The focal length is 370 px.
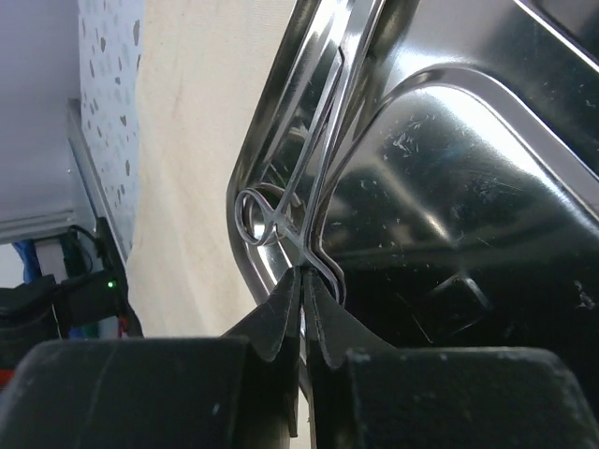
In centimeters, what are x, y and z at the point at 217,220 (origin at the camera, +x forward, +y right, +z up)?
(20.8, -5.1, 0.6)

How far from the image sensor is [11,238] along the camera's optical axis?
2.284 feet

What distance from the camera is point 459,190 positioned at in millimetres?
89

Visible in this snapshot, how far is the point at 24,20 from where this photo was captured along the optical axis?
42.1 cm

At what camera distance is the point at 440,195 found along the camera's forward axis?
0.094 metres

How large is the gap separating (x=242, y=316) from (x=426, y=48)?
16.0cm

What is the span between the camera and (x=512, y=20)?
2.90 inches

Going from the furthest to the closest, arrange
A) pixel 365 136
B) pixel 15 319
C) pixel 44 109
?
pixel 44 109, pixel 15 319, pixel 365 136

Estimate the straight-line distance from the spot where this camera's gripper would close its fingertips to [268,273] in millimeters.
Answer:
24

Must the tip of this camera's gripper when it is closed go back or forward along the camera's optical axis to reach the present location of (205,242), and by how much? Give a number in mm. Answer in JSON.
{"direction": "forward", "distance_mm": 77}

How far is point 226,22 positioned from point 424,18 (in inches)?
4.02

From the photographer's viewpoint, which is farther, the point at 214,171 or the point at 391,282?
the point at 214,171

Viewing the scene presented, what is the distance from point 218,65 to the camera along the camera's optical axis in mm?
171

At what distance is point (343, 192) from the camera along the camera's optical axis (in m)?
0.121

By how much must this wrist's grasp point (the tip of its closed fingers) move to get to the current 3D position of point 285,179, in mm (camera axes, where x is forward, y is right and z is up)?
(-5, -7, 38)

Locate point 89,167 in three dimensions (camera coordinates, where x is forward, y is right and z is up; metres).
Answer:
(0.517, -0.309, 0.089)

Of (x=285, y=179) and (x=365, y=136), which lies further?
(x=285, y=179)

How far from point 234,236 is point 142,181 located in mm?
158

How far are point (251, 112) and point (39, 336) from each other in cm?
40.2

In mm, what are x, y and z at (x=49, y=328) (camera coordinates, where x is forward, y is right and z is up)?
(409, -290, -111)

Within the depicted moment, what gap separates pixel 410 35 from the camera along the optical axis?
92 mm

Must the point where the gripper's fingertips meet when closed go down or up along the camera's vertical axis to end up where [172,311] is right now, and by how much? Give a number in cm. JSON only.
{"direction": "down", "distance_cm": 5.4}

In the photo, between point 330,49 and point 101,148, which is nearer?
point 330,49

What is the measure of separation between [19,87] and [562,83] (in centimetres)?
62.5

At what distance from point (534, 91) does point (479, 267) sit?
0.134ft

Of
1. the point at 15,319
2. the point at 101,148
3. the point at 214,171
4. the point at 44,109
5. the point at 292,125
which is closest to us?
the point at 292,125

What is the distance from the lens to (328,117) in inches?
4.71
